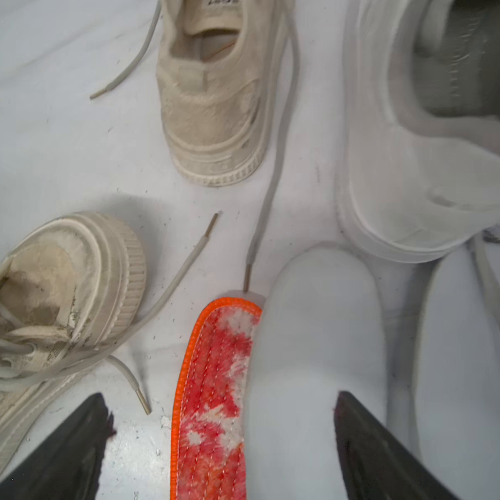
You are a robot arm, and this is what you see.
[request] Assuming they are the same real size, which would fill more of this camera's frame, the red-and-orange insole at (208, 466) or the shoe at (467, 120)?
[reply] the shoe
[request] Looking from the camera, on which side of the shoe at (467, 120) would you find the red-and-orange insole at (208, 466), left or right?
[reply] left
[request] If I tell someone to run a cable straight from the camera to one object, which needs less cable, the red-and-orange insole at (208, 466) or the shoe at (467, 120)?
[reply] the shoe
[request] Measuring the shoe at (467, 120)'s sideways offset from the gripper along the camera's left-to-right axis, is it negative or positive?
[reply] positive
